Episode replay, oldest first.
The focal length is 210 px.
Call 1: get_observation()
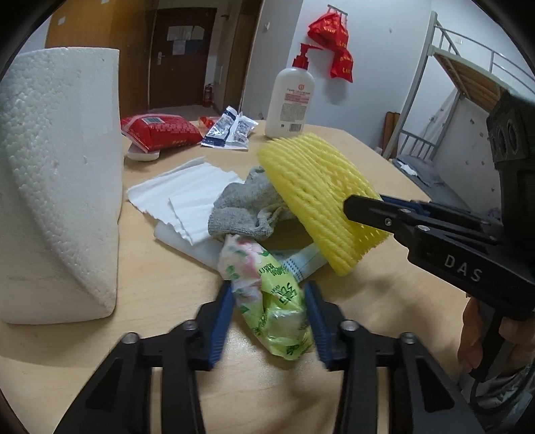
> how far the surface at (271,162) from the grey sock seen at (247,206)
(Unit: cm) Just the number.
3.7
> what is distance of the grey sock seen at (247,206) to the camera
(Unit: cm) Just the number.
15.0
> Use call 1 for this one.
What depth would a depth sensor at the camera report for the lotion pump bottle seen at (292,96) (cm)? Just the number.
31.8
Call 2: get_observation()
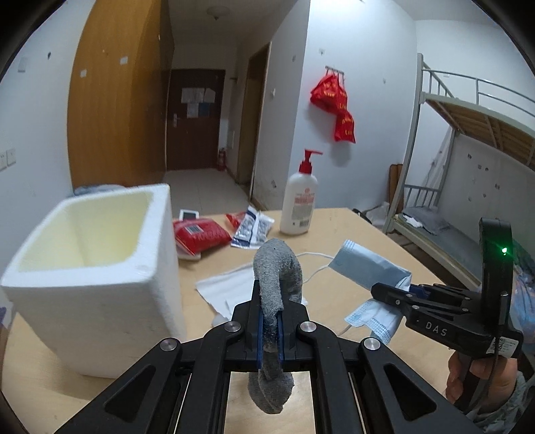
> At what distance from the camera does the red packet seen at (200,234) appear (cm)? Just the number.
35.6
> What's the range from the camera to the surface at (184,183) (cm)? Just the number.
306.3
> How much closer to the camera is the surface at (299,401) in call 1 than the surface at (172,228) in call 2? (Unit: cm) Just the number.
16.7
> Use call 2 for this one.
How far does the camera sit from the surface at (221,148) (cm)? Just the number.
387.3
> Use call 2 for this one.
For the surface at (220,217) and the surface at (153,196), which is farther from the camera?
surface at (220,217)
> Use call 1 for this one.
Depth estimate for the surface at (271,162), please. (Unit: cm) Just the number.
14.7
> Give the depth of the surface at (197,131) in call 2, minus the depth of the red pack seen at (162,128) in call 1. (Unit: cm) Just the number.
333.6
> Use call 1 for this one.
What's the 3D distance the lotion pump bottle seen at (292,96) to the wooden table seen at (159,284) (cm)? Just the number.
34.4
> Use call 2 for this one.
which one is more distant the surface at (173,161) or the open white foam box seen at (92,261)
surface at (173,161)
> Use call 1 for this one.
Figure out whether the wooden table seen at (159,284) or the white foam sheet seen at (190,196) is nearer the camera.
wooden table
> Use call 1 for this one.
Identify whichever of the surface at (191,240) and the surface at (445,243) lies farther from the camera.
surface at (191,240)
